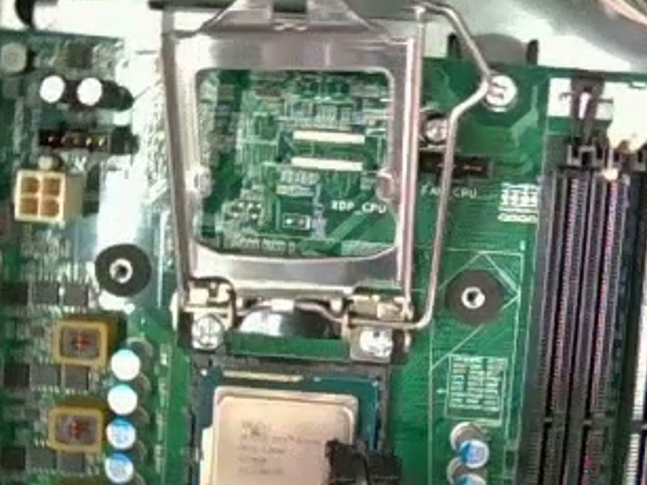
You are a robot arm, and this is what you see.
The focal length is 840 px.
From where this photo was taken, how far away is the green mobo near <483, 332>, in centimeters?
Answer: 17.9 cm
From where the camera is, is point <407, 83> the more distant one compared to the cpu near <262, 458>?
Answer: no
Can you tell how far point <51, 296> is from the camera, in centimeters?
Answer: 18.1 cm
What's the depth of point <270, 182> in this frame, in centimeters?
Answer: 17.8 cm
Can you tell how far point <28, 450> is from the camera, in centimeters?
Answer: 18.5 cm
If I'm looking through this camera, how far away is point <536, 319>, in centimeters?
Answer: 17.5 cm
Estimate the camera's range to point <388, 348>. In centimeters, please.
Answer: 17.8 cm
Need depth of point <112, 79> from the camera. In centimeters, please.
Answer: 17.7 cm
